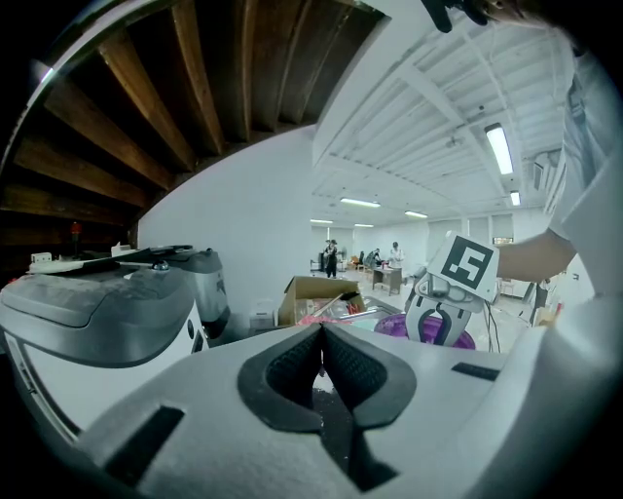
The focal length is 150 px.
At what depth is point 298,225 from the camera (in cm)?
143.6

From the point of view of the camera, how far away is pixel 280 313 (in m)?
1.055

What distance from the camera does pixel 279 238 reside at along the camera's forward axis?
53.62 inches

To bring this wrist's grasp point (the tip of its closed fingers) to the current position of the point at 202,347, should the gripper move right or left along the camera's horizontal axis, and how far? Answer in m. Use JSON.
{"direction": "left", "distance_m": 0.353}

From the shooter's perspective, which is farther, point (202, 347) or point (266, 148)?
point (266, 148)

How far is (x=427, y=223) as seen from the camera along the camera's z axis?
450.3cm

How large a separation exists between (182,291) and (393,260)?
5029mm

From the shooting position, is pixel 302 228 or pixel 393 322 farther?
pixel 302 228

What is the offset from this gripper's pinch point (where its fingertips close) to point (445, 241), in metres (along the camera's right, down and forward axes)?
(0.151, -0.063, 0.038)

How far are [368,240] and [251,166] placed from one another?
497.6 centimetres

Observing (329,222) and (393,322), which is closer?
(393,322)

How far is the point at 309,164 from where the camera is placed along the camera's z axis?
144.9cm

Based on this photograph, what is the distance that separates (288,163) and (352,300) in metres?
1.404

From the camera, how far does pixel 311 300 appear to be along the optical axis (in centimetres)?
102.2

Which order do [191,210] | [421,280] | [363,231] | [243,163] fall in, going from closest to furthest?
1. [421,280]
2. [191,210]
3. [243,163]
4. [363,231]

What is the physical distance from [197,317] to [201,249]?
949mm

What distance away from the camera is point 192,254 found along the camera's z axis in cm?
69.2

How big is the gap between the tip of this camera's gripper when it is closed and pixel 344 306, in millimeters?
1011

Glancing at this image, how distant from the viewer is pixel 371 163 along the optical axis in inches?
89.33

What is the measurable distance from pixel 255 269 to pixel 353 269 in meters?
4.666

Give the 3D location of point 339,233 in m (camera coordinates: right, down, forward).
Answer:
(0.845, -0.586, 5.410)

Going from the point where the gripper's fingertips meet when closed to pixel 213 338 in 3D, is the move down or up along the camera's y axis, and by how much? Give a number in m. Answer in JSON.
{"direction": "down", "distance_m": 0.471}

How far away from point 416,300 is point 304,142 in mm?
1752

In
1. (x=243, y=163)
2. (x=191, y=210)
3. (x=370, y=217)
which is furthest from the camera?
(x=370, y=217)

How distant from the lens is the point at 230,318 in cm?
103.8

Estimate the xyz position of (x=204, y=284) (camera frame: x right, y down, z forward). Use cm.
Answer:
(-63.7, 20.0, 71.2)

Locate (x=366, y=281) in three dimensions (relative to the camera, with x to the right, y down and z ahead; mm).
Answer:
(1784, 1145, 5049)
